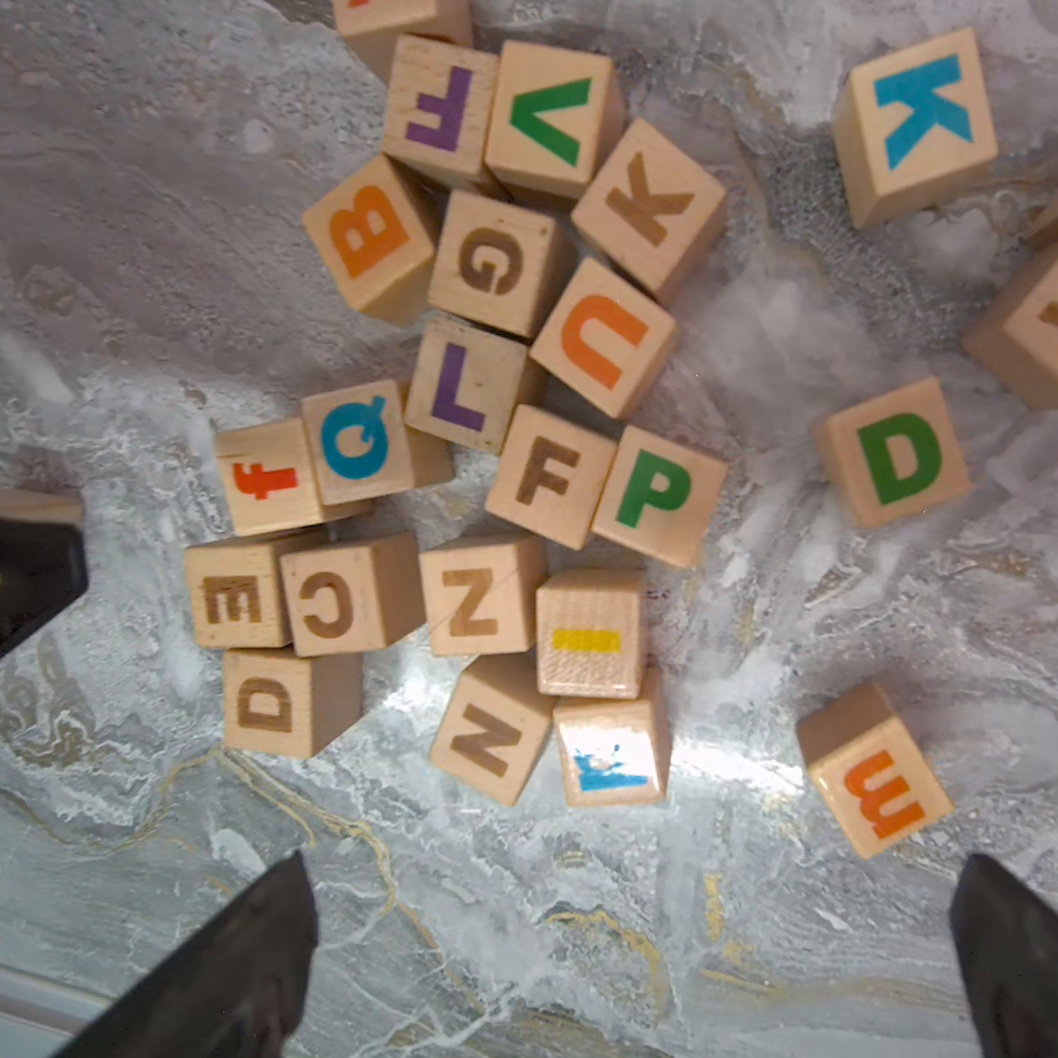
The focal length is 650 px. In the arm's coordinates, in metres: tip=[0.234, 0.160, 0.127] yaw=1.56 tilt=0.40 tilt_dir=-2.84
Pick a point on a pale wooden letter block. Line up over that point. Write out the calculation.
Pale wooden letter block: at (865, 763)
Going straight down, the gripper lands at: (673, 661)
Error right in the picture ≈ 0.054 m
Error up in the picture ≈ -0.016 m
Picture right, in the arm's axes = (cos(yaw), sin(yaw)) = (cos(1.56), sin(1.56)) = (0.011, 1.000)
Picture up, in the arm's axes = (-sin(yaw), cos(yaw)) = (-1.000, 0.011)
Move = error right × picture right + error up × picture up = 0.054 × (0.011, 1.000) + (-0.016) × (-1.000, 0.011) = (0.017, 0.054) m
Goal = tip + move = (0.234, 0.160) + (0.017, 0.054) = (0.251, 0.214) m
Length of the move = √(0.017² + 0.054²) = 0.057 m
Already lined up (within 0.02 m)? 0.057 ≥ 0.02, so no
